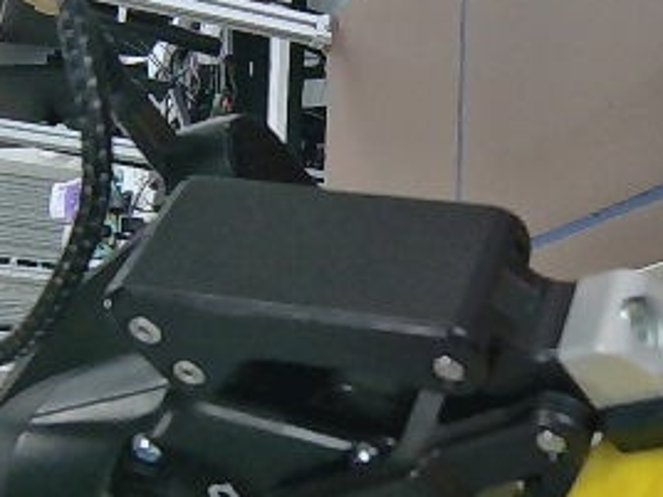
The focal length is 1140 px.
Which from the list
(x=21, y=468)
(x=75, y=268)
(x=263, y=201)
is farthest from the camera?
(x=75, y=268)

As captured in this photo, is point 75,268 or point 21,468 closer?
point 21,468

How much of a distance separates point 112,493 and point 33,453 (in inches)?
1.03

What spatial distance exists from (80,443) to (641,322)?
127 mm

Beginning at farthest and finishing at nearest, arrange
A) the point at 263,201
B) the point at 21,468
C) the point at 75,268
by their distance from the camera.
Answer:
1. the point at 75,268
2. the point at 21,468
3. the point at 263,201

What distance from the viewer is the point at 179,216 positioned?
0.211 meters

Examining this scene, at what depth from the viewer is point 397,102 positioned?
124.9 cm

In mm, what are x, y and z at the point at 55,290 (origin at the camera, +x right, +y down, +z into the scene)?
(-62, 10, 271)

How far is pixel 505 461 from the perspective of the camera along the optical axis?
0.183 metres

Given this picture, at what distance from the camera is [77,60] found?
0.257 m

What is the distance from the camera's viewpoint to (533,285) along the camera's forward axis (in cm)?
17.8

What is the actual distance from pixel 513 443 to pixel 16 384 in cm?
13.6

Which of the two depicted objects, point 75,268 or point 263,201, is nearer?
point 263,201

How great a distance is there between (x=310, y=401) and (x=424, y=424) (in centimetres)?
2.6

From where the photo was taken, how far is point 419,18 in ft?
3.983

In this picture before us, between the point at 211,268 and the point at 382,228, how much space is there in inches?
1.23

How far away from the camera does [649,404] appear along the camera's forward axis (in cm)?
16.7

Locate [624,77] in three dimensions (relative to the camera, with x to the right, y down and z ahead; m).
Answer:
(0.211, -0.124, 0.816)

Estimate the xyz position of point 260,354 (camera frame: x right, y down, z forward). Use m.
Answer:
(-0.012, 0.018, 0.195)

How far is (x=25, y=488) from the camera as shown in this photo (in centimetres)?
24.7

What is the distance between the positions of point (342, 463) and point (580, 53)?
731mm

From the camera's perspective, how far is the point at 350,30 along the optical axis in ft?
4.712
